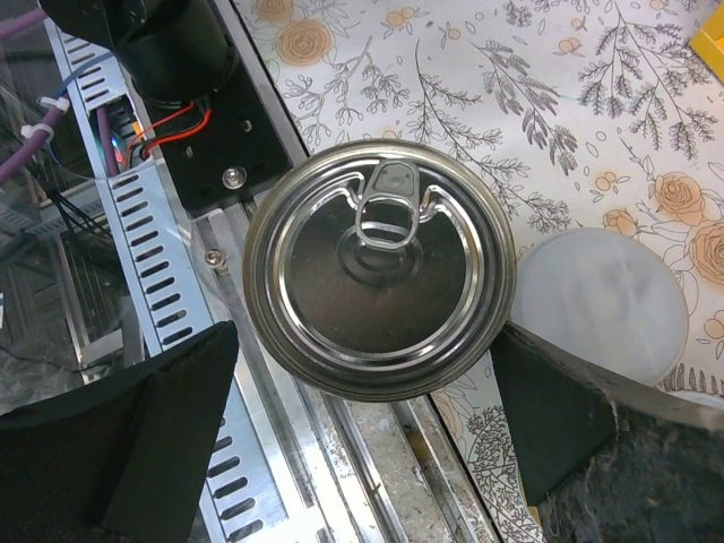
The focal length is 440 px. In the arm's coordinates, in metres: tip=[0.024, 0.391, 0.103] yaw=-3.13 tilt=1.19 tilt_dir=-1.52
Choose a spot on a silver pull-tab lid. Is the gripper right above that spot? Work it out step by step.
Silver pull-tab lid: pixel (379, 270)
Where the gripper would land: (364, 331)
Error right in the picture ≈ 0.007 m
Error up in the picture ≈ 0.016 m
Picture right, in the arm's axes = (cos(yaw), sin(yaw)) = (cos(-3.13), sin(-3.13)) = (-1.000, -0.012)
Picture up, in the arm's axes = (-sin(yaw), cos(yaw)) = (0.012, -1.000)
Move = error right × picture right + error up × picture up = 0.007 × (-1.000, -0.012) + 0.016 × (0.012, -1.000) = (-0.007, -0.016) m
Goal = tip + move = (0.024, 0.391) + (-0.007, -0.016) = (0.017, 0.375) m
Length of the move = √((-0.007)² + (-0.016)²) = 0.017 m
Lined up (within 0.02 m)? 0.017 < 0.02, so yes
